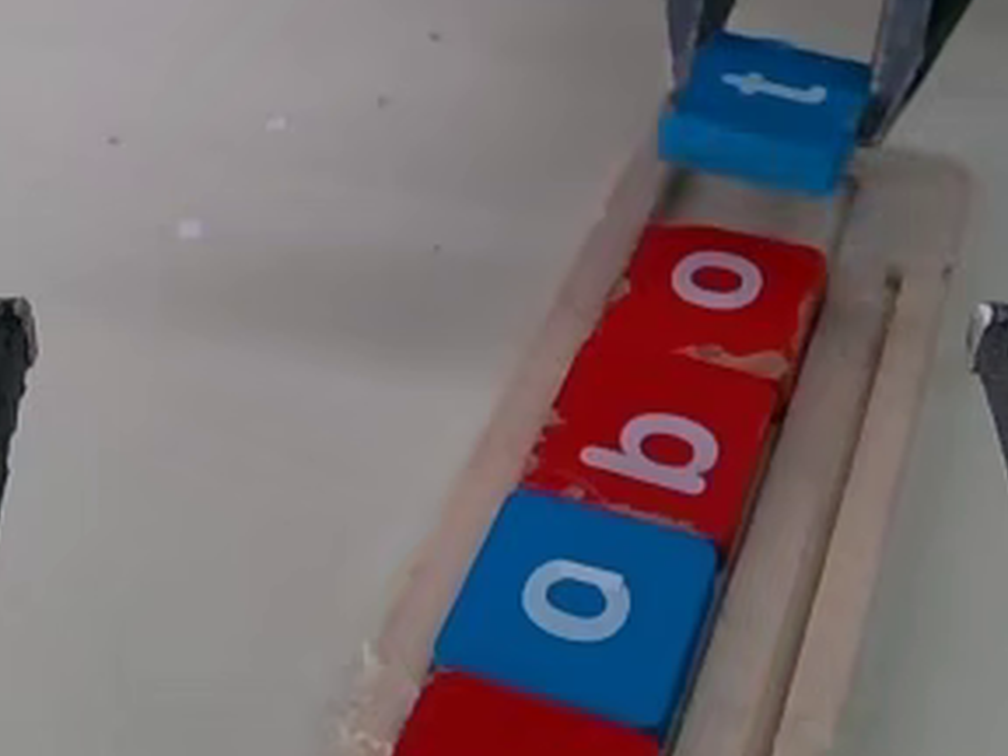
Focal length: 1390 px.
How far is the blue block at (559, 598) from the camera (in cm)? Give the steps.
Real size ≈ 3.3 cm
Edges: (470, 570), (700, 643)
Size in pixels = √((700 - 470)² + (643 - 570)²) = 241 px
Depth = focal length × real size / size in pixels = 1390 × 3.3 / 241 = 19.0 cm
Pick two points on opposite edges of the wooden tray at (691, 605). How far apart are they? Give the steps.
Real size ≈ 6.2 cm
Edges: (428, 541), (856, 646)
Size in pixels = √((856 - 428)² + (646 - 541)²) = 441 px
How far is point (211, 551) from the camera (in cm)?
21.5
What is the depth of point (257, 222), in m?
0.273
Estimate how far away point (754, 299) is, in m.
0.228
